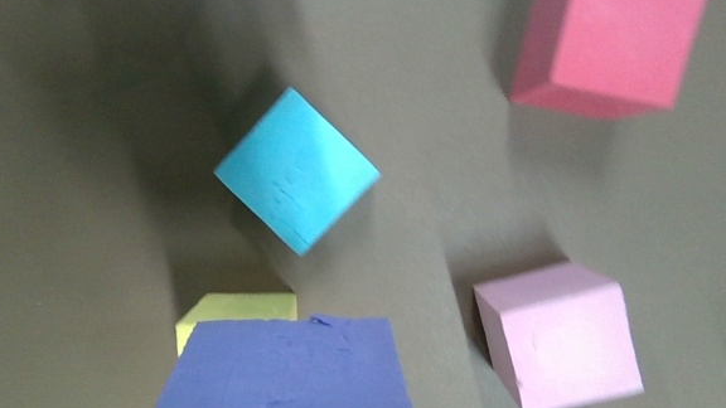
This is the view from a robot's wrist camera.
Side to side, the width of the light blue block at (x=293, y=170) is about 61 mm.
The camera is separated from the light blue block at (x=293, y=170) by 244 mm.
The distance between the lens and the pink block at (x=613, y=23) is 225 mm.
